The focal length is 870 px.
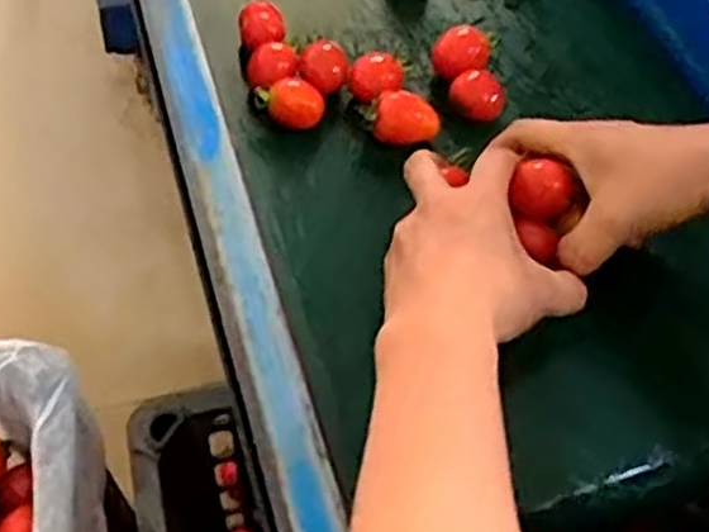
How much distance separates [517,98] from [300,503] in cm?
31.3

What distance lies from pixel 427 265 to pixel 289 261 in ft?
0.323

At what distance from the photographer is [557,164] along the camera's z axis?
45.9cm

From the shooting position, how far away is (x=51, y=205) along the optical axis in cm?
88.3

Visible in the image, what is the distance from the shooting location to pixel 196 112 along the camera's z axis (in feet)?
1.507

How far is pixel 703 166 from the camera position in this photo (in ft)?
1.334

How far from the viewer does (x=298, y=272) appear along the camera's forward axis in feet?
1.541

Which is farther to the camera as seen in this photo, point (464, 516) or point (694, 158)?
point (694, 158)

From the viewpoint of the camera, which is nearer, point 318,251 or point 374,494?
point 374,494

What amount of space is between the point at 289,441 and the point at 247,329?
0.183 ft

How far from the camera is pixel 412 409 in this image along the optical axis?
339 mm

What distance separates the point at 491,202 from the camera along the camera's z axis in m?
0.422

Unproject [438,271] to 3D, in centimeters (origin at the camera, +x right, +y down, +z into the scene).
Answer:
(3.8, 0.2, 39.4)

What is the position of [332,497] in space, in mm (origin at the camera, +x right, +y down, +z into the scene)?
(-9, 93, 357)

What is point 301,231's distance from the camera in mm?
488

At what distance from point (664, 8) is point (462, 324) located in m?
0.298

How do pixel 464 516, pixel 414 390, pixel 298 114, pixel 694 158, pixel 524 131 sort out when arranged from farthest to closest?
pixel 298 114, pixel 524 131, pixel 694 158, pixel 414 390, pixel 464 516

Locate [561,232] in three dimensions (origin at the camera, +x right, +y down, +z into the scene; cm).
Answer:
(10.9, -1.8, 46.4)

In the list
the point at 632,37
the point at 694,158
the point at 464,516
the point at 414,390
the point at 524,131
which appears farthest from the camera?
the point at 632,37

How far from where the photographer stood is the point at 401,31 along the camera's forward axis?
0.580 metres

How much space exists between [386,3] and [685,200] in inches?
10.50

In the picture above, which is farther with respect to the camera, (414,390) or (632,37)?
(632,37)

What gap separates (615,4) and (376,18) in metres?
0.156
